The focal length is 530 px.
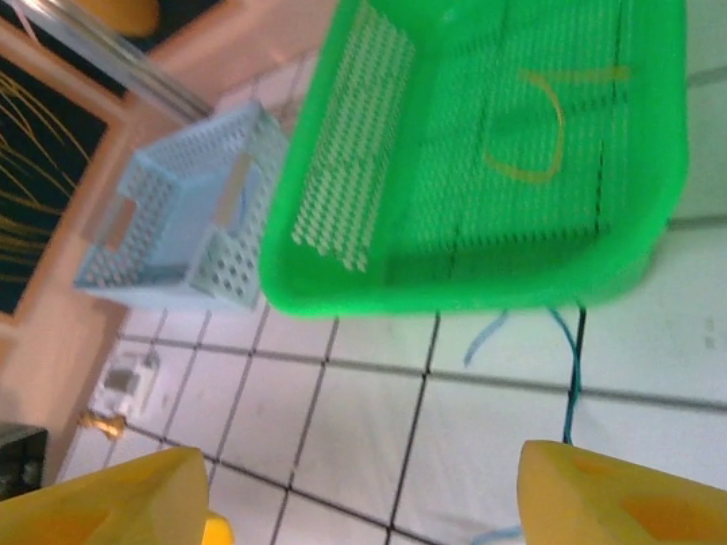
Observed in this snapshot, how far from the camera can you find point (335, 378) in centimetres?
41.6

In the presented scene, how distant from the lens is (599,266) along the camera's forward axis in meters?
0.216

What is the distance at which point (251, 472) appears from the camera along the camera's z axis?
431mm

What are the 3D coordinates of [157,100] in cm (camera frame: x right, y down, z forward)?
(-32.5, -27.0, 82.5)

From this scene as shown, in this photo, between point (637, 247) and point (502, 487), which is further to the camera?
point (502, 487)

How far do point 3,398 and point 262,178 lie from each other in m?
0.467

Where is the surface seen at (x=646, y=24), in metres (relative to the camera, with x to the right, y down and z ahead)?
(0.134, -0.117, 0.254)

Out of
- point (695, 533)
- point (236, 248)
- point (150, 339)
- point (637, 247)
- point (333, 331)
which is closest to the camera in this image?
point (695, 533)

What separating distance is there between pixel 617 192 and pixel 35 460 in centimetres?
35.5

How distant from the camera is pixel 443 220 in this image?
40.9 centimetres

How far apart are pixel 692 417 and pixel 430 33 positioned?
0.397 m

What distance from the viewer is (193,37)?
72.3 centimetres

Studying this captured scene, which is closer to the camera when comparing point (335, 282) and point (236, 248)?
point (335, 282)

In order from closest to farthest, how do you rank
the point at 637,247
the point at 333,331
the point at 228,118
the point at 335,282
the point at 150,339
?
the point at 637,247, the point at 335,282, the point at 333,331, the point at 228,118, the point at 150,339

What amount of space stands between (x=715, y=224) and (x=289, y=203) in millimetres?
265

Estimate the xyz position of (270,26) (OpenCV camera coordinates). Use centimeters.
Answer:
(-11.7, -31.0, 66.6)

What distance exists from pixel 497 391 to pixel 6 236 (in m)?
0.664

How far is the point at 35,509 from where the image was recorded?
0.069m

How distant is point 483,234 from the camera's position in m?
0.379

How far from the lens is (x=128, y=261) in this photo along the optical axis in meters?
0.706

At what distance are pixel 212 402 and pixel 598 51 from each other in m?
0.438

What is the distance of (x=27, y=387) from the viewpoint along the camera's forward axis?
2.262 ft

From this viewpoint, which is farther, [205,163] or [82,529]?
[205,163]
